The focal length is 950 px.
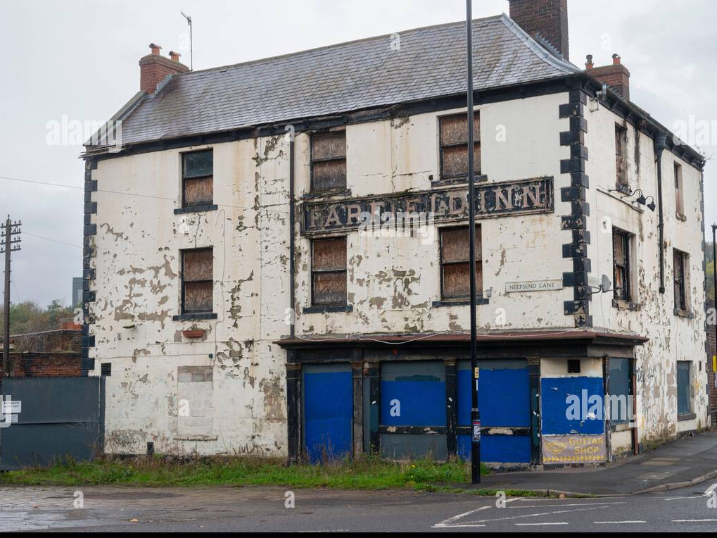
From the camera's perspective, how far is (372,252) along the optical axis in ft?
78.0

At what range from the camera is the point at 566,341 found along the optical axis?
2084 centimetres

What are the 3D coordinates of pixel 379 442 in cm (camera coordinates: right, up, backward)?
(51, -420, -2316)

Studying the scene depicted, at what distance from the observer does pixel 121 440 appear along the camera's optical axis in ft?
88.4

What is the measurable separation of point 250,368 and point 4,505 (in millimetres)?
7865

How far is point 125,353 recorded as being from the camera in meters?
27.1

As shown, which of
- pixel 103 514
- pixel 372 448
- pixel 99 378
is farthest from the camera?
pixel 99 378

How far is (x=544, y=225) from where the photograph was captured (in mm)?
21636

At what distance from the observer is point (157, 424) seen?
86.5ft

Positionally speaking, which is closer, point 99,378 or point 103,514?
point 103,514

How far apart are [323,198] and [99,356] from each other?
834 centimetres

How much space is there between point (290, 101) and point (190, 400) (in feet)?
28.0

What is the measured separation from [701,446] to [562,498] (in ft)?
30.0

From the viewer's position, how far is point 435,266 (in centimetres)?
2287

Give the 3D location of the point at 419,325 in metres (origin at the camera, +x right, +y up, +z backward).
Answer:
(1.48, -1.36, -22.93)

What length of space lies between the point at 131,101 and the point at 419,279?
1205 cm

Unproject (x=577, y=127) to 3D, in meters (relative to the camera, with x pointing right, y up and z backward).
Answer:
(4.97, 3.22, -21.44)

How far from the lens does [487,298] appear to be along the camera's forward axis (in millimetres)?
22157

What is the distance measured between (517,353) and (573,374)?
1.33 meters

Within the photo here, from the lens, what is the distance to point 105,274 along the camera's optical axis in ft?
90.6

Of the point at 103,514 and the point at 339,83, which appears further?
the point at 339,83

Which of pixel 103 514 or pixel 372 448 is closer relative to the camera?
pixel 103 514

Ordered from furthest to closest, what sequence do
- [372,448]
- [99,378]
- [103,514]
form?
[99,378] > [372,448] > [103,514]
